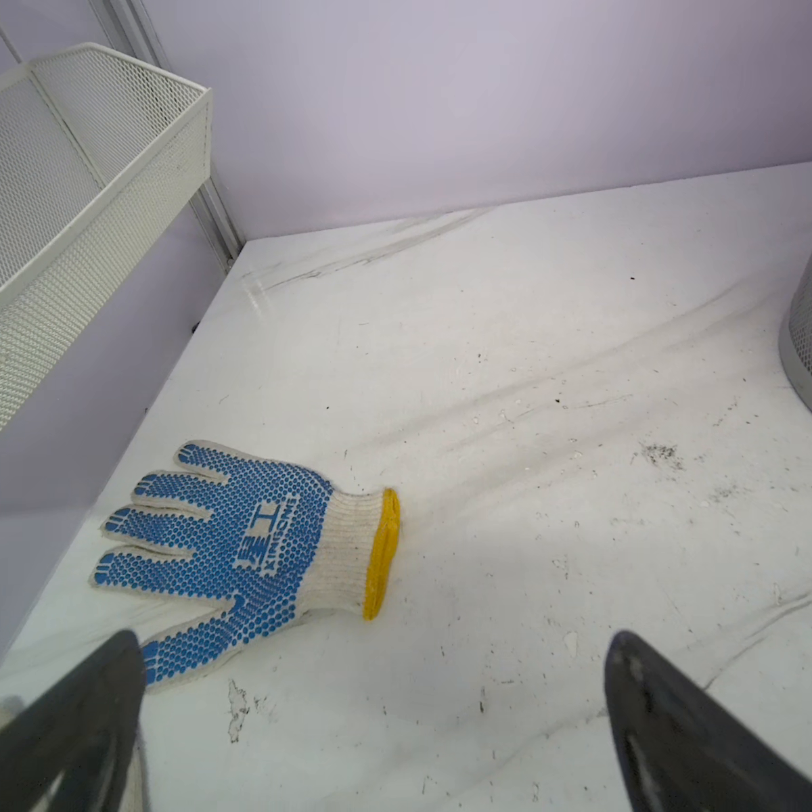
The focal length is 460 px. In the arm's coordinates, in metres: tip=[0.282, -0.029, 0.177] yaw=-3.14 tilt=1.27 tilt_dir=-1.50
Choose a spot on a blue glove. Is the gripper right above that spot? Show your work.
Blue glove: at (247, 549)
Spot straight below the gripper: (454, 790)
Error right in the picture ≈ -0.120 m
Error up in the picture ≈ 0.121 m
Picture right, in the arm's axes = (cos(yaw), sin(yaw)) = (cos(-3.14), sin(-3.14)) = (-1.000, -0.002)
Picture up, in the arm's axes = (-sin(yaw), cos(yaw)) = (0.002, -1.000)
Move = error right × picture right + error up × picture up = -0.120 × (-1.000, -0.002) + 0.121 × (0.002, -1.000) = (0.120, -0.121) m
New position = tip + move = (0.282, -0.029) + (0.120, -0.121) = (0.402, -0.150) m
Length of the move = √(0.120² + (-0.121)²) = 0.170 m
Lined up (within 0.02 m)? 0.170 ≥ 0.02, so no
